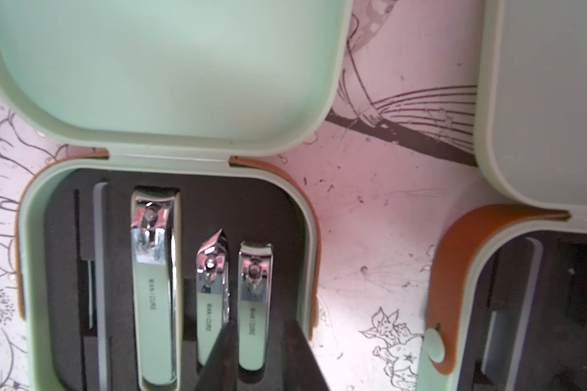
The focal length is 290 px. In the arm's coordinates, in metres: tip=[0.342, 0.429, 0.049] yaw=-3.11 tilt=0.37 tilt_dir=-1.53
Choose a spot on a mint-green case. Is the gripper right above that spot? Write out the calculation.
Mint-green case: pixel (579, 126)
Going straight down, the gripper lands at: (261, 307)
Offset right in the image ≈ 0.126 m
Offset up in the image ≈ 0.066 m
Image right, in the arm's axes = (cos(yaw), sin(yaw)) = (cos(-3.11), sin(-3.11)) = (-1.000, -0.032)
Image up, in the arm's axes = (-sin(yaw), cos(yaw)) = (0.032, -1.000)
Move = offset right × image right + offset up × image up = 0.126 × (-1.000, -0.032) + 0.066 × (0.032, -1.000) = (-0.124, -0.070) m
Target = tip + move = (0.342, 0.429) + (-0.124, -0.070) = (0.218, 0.359) m
Length of the move = √((-0.124)² + (-0.070)²) = 0.142 m
Lined up (within 0.02 m)? 0.142 ≥ 0.02, so no
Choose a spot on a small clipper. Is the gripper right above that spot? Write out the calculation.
Small clipper: pixel (212, 256)
Going straight down, the gripper lands at: (261, 307)
Offset right in the image ≈ -0.018 m
Offset up in the image ≈ 0.020 m
Image right, in the arm's axes = (cos(yaw), sin(yaw)) = (cos(-3.11), sin(-3.11)) = (-1.000, -0.032)
Image up, in the arm's axes = (-sin(yaw), cos(yaw)) = (0.032, -1.000)
Move = offset right × image right + offset up × image up = -0.018 × (-1.000, -0.032) + 0.020 × (0.032, -1.000) = (0.019, -0.019) m
Target = tip + move = (0.342, 0.429) + (0.019, -0.019) = (0.361, 0.410) m
Length of the move = √(0.019² + (-0.019)²) = 0.027 m
Lined up (within 0.02 m)? 0.027 ≥ 0.02, so no
